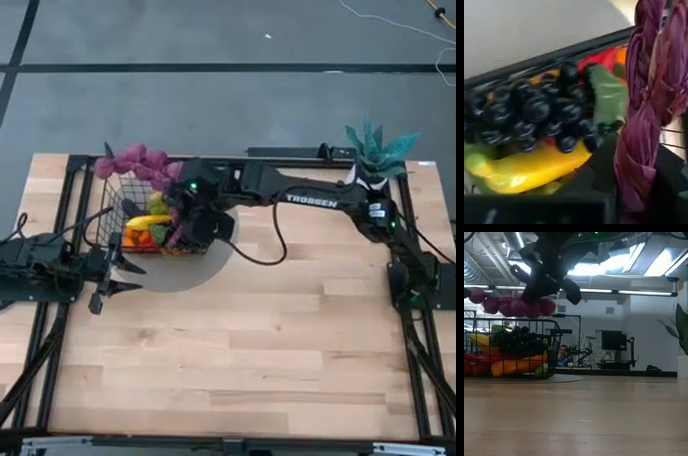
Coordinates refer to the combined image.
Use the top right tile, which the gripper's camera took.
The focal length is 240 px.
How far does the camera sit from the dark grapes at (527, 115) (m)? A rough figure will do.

Approximately 0.18m.

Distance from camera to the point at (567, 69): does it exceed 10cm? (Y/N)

Y

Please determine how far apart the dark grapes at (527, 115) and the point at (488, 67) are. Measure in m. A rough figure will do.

It's about 0.09m.

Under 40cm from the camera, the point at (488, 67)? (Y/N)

Y

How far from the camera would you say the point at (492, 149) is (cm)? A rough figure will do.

About 19cm from the camera.

